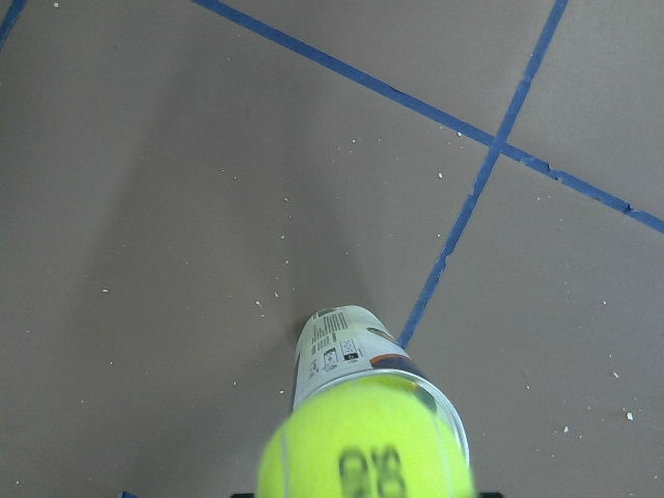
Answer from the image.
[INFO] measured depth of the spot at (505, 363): 0.406 meters
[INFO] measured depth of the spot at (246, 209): 0.393 meters
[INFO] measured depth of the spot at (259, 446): 0.402 meters
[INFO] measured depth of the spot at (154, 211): 0.391 meters
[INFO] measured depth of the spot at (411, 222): 0.399 meters
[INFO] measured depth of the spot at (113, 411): 0.395 meters
